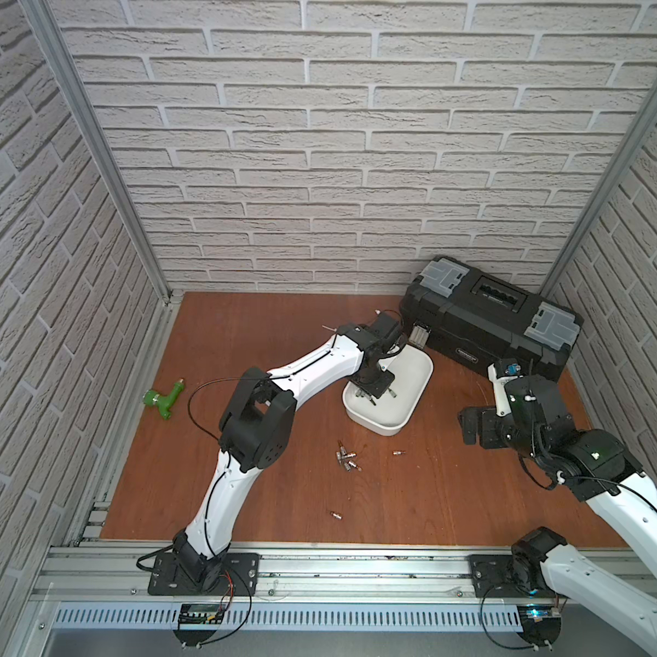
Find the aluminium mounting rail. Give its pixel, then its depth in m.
(287, 574), 0.766 m
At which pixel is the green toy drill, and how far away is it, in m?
(163, 402), 0.973 m
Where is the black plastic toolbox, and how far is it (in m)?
(537, 337), 0.901 m
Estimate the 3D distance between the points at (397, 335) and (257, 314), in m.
0.52
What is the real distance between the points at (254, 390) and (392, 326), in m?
0.32
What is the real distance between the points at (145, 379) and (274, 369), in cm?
62.1
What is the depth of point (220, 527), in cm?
62.5
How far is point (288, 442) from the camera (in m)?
0.60
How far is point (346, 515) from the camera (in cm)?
82.8
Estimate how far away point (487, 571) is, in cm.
75.4
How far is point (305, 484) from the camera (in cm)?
86.7
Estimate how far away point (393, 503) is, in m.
0.84
